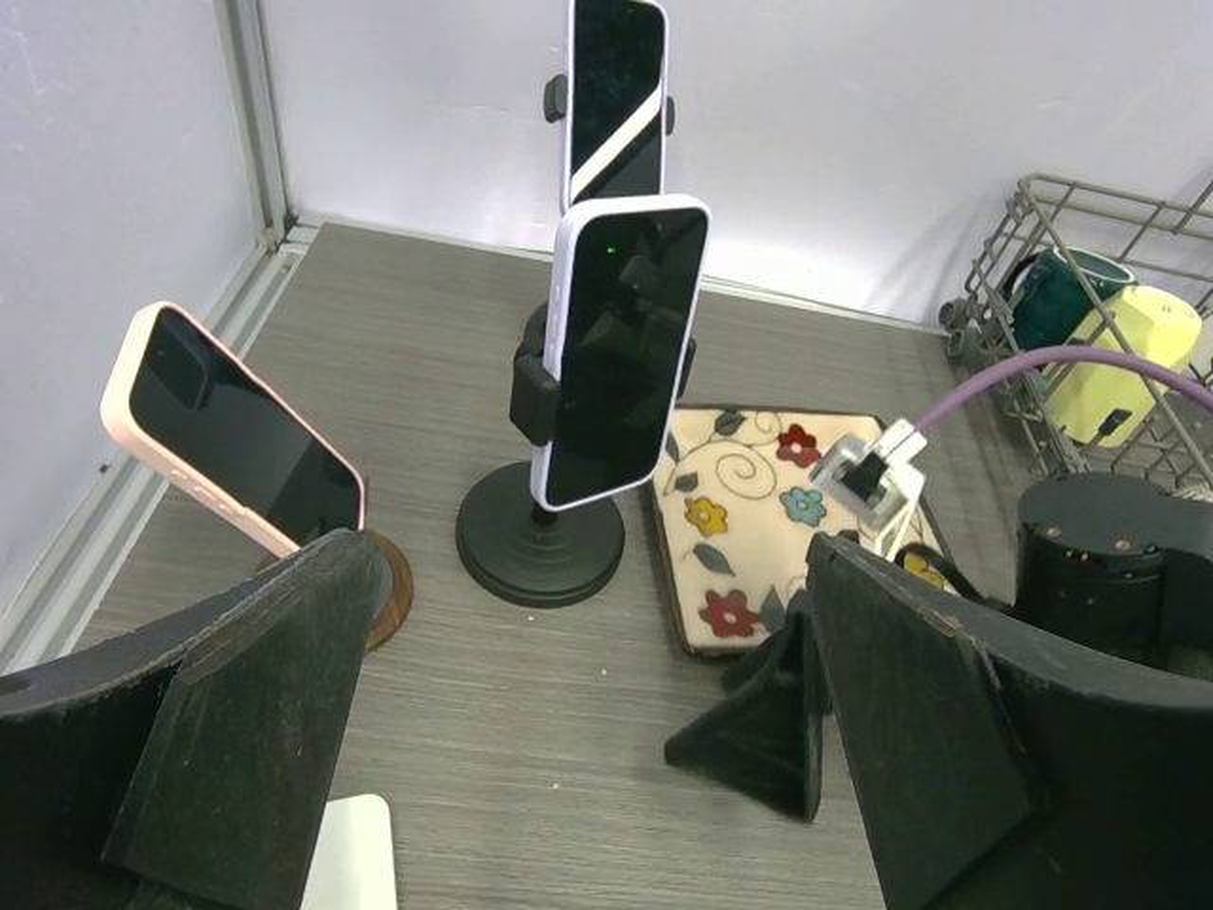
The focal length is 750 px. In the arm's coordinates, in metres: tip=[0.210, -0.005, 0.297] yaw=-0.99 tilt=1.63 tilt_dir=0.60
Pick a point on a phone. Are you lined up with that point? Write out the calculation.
Phone: pixel (186, 408)
Going straight down, the gripper lands at: (497, 900)
Offset right in the image ≈ -0.150 m
Offset up in the image ≈ 0.133 m
Image right, in the arm's axes = (cos(yaw), sin(yaw)) = (cos(-0.99), sin(-0.99)) = (0.549, -0.836)
Image up, in the arm's axes = (-sin(yaw), cos(yaw)) = (0.836, 0.549)
Move = offset right × image right + offset up × image up = -0.150 × (0.549, -0.836) + 0.133 × (0.836, 0.549) = (0.029, 0.198) m
Goal = tip + move = (0.210, -0.005) + (0.029, 0.198) = (0.239, 0.193) m
Distance to move = √(0.029² + 0.198²) = 0.200 m
Lined up (within 0.02 m)? 0.200 ≥ 0.02, so no
